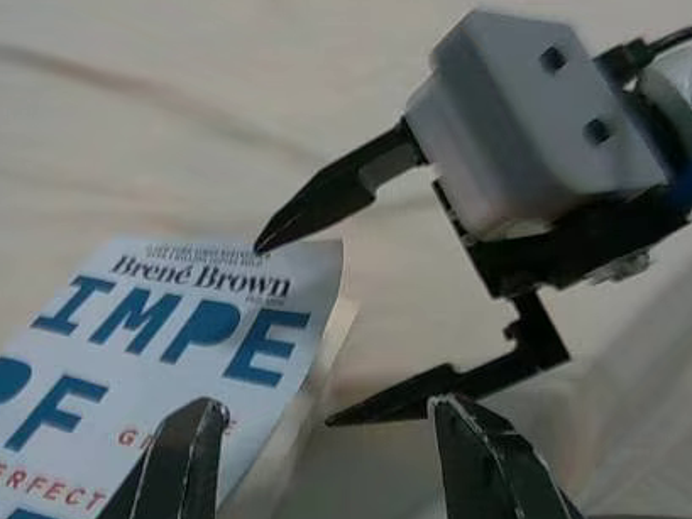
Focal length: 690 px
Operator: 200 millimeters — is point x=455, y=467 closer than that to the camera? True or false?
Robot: True.
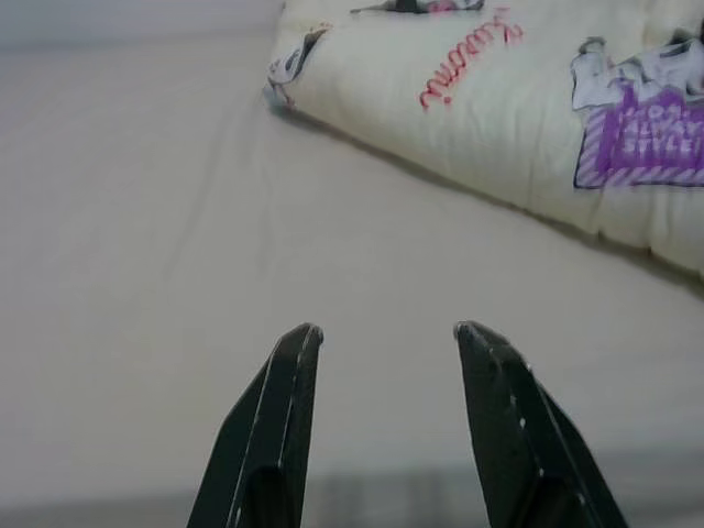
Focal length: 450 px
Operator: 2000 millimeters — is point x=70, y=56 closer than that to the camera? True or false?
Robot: True.
